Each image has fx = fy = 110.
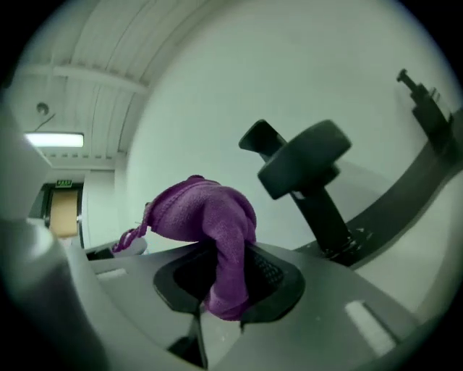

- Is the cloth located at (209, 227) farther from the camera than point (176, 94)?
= No.
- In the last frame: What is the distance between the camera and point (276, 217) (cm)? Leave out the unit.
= 20.3
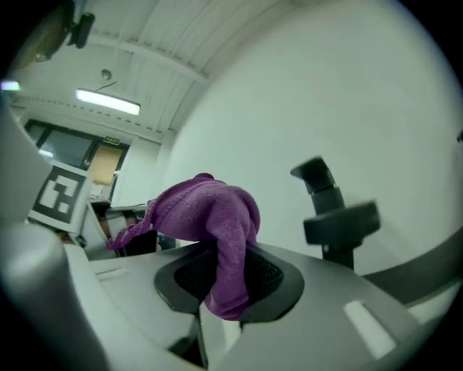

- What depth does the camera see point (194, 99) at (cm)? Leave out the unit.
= 163.0
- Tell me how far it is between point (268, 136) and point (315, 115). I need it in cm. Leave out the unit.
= 14.0
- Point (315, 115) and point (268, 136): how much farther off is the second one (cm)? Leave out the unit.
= 10.2
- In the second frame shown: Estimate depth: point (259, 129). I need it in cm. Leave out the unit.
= 33.5
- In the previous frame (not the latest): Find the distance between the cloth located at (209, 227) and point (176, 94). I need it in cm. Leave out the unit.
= 69.5
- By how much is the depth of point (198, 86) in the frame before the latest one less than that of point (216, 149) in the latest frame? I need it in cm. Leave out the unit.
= 19.4
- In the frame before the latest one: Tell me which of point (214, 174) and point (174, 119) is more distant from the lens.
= point (174, 119)
